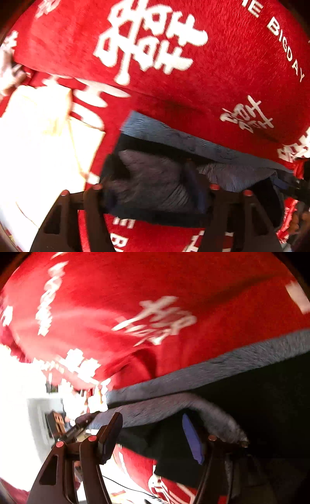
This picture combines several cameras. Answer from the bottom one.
### Find out if the pants at (193, 372) is farther than 34 cm from the camera
no

### Is the spot at pixel (202, 348) or is the spot at pixel (186, 320) the farther one from the camera? Use a full sentence.
Comparing the spot at pixel (202, 348) with the spot at pixel (186, 320), the object at greater depth is the spot at pixel (186, 320).

### Can you measure the pants at (193, 372) to the spot at pixel (186, 320)? Use a full sentence.
The distance separating the pants at (193, 372) and the spot at pixel (186, 320) is roughly 10.2 cm.

### What distance separates the spot at pixel (78, 296) from the spot at pixel (219, 346)? Use a full sentence.
The distance from the spot at pixel (78, 296) to the spot at pixel (219, 346) is 22.7 cm.

### Is the spot at pixel (78, 296) nearer the camera than the spot at pixel (122, 454) is?
yes

### Would you say the spot at pixel (82, 339) sits under 47 cm away from the camera?
yes

### What's the range from the camera to the spot at pixel (160, 307)? Use a full sentence.
From where the picture was taken, the spot at pixel (160, 307) is about 15.5 cm away.

### Need depth of the spot at pixel (219, 346) from the camera. Use a full sentence.
The camera depth at the spot at pixel (219, 346) is 14.4 cm.

